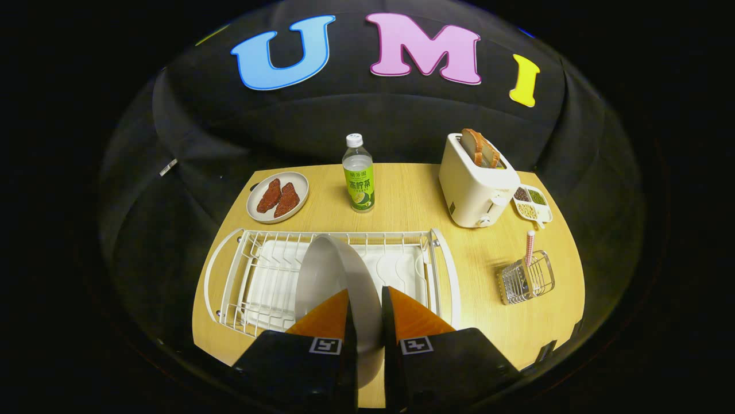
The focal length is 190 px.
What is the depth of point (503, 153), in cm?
61.8
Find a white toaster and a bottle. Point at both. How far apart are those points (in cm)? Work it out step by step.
White toaster: pixel (478, 187), depth ~ 31.2 cm
Bottle: pixel (358, 158), depth ~ 34.7 cm
Offset in the image plane ~ 23.6 cm
Depth offset = 34.7 - 31.2 = 3.5 cm
Total distance = sqrt(offset in the image plane**2 + depth offset**2) = sqrt(23.6**2 + 3.5**2) = 23.9 cm
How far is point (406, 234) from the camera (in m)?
0.35
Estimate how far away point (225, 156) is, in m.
0.57
